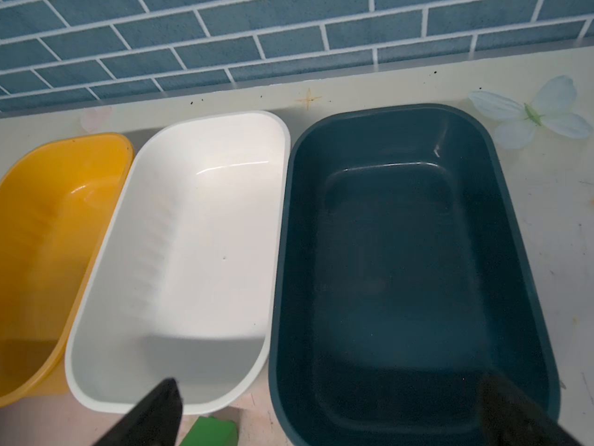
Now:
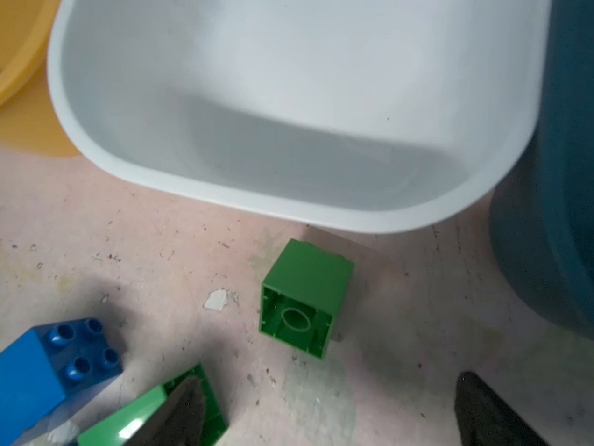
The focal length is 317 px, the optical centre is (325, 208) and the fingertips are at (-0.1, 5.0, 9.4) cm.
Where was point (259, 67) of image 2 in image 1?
[185, 307]
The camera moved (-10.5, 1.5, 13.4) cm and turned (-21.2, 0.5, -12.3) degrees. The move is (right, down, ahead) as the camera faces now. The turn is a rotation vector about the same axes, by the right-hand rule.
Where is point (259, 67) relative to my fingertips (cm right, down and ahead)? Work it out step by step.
Match in image 1: (185, 307)
Lens distortion: small, but non-square pixels can throw off triangulation
Depth by eye ≈ 17.1 cm
Right of the camera ≈ -3.6 cm
Down from the camera ≈ -7.1 cm
Offset = (right, down, depth) − fingertips = (-3.6, -7.1, 17.1) − (-0.1, 5.0, 9.4) = (-3.5, -12.1, 7.7) cm
Would closing now pinch that exact spot? no
